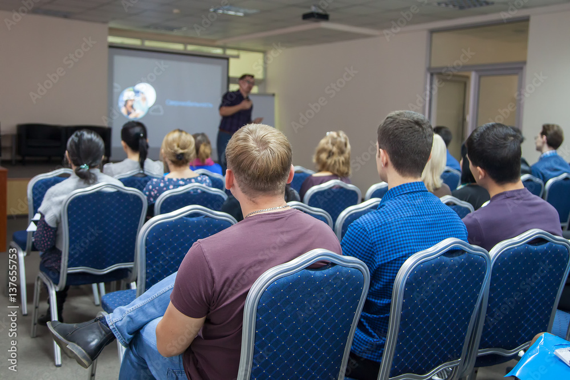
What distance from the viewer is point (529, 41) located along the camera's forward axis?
7137 mm

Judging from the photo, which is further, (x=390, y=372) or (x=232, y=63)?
(x=232, y=63)

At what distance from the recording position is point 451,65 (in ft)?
27.1

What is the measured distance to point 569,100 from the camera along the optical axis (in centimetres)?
676

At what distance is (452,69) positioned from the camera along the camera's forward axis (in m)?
8.29

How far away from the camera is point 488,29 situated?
7.70 metres

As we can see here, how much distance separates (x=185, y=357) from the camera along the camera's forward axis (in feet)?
4.21

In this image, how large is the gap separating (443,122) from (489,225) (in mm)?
7081

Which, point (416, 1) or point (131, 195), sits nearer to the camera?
point (131, 195)

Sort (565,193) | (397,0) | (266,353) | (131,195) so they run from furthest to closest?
(397,0)
(565,193)
(131,195)
(266,353)

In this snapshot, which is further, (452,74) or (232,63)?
(232,63)

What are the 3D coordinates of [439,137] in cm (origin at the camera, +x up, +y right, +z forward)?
(32, 95, 304)

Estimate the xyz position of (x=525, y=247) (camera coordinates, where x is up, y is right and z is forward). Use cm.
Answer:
(-19, 78, 159)

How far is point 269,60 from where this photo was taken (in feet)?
38.8

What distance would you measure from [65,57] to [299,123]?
4965mm

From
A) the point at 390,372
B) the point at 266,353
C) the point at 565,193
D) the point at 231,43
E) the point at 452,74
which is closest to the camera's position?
the point at 266,353

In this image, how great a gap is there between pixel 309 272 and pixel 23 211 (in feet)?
19.8

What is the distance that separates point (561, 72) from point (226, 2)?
486 cm

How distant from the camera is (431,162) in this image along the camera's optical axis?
2904 millimetres

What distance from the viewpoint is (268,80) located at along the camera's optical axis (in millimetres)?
11984

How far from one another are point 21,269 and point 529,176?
12.0ft

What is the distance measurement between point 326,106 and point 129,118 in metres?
4.09

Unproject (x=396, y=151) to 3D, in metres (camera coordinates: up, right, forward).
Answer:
(0.13, 0.37, 1.62)
